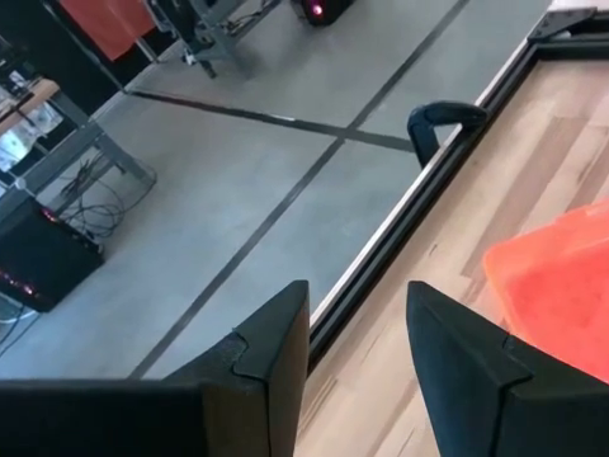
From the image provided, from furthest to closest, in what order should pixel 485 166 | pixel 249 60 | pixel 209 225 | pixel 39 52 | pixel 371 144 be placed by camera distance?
pixel 39 52 → pixel 249 60 → pixel 209 225 → pixel 371 144 → pixel 485 166

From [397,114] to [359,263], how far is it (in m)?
1.831

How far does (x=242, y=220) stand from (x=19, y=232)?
4.222ft

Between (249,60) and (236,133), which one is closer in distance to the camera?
(236,133)

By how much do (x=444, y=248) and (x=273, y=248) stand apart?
154.7cm

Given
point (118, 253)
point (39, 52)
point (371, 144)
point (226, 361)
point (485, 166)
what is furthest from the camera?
point (39, 52)

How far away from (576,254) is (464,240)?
0.326ft

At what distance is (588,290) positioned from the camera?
0.316m

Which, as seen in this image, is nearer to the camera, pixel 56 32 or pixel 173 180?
pixel 173 180

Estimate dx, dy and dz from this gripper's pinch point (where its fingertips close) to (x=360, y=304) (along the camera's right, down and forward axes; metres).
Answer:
(0.042, 0.057, 0.310)

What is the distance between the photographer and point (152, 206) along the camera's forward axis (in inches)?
109.78

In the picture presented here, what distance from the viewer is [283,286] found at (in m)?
1.750

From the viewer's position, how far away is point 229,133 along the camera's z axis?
2908 millimetres

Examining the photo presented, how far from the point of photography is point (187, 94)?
12.651 feet

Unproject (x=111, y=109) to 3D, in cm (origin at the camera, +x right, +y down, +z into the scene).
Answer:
(-218.1, -134.1, 474.9)

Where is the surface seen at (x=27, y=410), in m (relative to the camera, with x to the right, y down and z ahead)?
(-0.023, 0.015, 0.036)

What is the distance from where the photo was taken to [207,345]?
1.750m

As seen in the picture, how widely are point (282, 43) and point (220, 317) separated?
8.466 ft

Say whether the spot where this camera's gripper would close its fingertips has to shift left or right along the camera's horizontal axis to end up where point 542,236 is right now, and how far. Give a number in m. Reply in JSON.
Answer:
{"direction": "right", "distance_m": 0.189}

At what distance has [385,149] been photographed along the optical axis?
78.04 inches

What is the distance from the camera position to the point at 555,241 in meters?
0.341

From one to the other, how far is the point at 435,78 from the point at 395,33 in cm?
70.7

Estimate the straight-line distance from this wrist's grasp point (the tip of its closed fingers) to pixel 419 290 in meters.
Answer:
0.017

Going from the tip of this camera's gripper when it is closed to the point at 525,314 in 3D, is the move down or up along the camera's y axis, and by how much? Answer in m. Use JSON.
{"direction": "down", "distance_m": 0.051}

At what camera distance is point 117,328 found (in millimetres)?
2144

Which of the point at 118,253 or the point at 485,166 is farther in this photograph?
the point at 118,253

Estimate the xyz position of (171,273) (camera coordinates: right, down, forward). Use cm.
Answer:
(-69.7, 23.8, 220.5)
